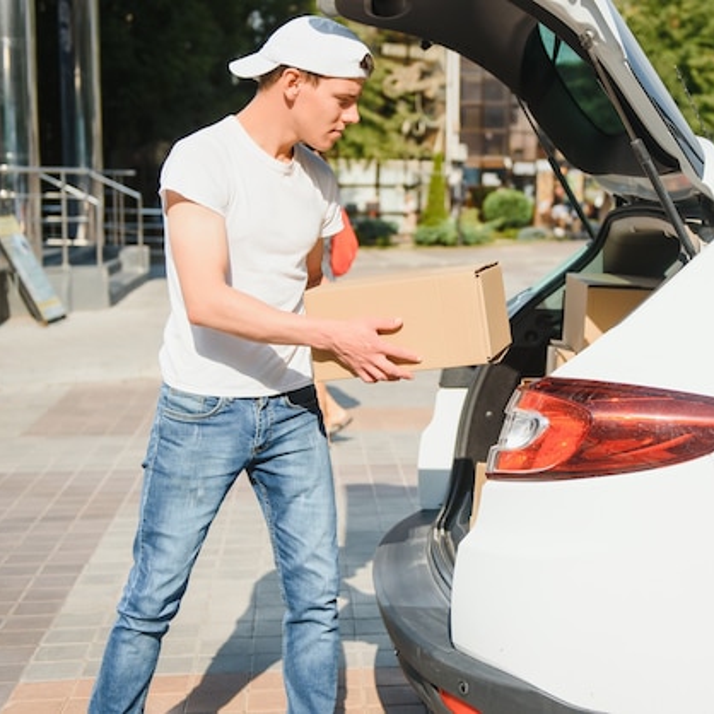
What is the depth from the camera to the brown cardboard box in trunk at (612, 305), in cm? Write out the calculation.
Edge pixels: (565, 283), (660, 283)
Physical size across the line of sight: about 28.6 cm
Size in pixels = 660 - 565 = 95 px
Focal length: about 1280 px
Distance = focal length * physical size / size in pixels = 1280 * 28.6 / 95 = 385.3 cm
